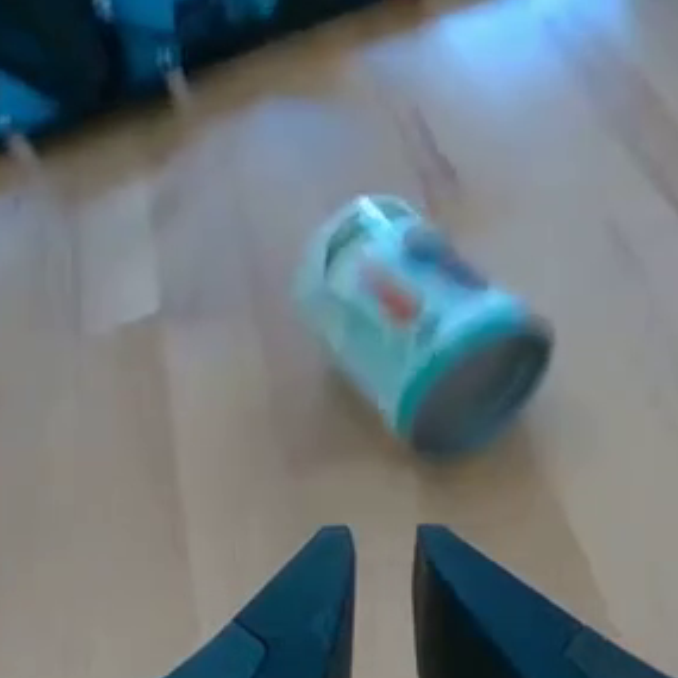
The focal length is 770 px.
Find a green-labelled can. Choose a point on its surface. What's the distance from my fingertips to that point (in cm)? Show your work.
Where the fingertips would meet: at (380, 562), depth ≈ 11.0 cm
Green-labelled can: at (441, 346), depth ≈ 24.8 cm
Forward = object depth − fingertip depth = 24.8 − 11.0 = 13.8 cm
Right of the fingertips ≈ 3.2 cm
Down from the fingertips ≈ -4.5 cm
Total distance = √(forward² + right² + down²) = √(13.8² + 3.2² + (-4.5)²) = 14.9 cm
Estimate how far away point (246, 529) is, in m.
0.309
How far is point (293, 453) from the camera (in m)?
0.321
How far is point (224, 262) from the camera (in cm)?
39.3
